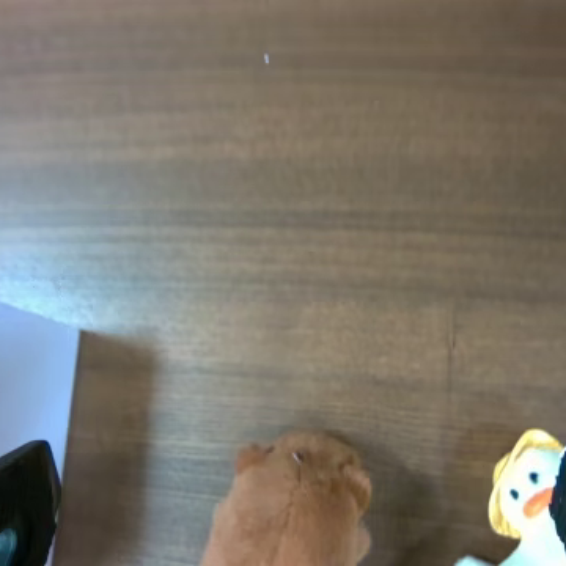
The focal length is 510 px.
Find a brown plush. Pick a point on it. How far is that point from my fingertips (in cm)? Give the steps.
Where the fingertips would meet: at (313, 468), depth: about 9.5 cm
Brown plush: at (290, 511), depth: about 22.3 cm
Ahead = object depth - fingertip depth = 22.3 - 9.5 = 12.8 cm
Right of the fingertips: about -1.1 cm
Down from the fingertips: about 6.6 cm
Distance = sqrt(ahead^2 + right^2 + down^2) = sqrt(12.8^2 + (-1.1)^2 + 6.6^2) = 14.4 cm
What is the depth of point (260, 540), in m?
0.21
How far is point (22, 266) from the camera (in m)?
0.36
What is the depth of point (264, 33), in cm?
39.5
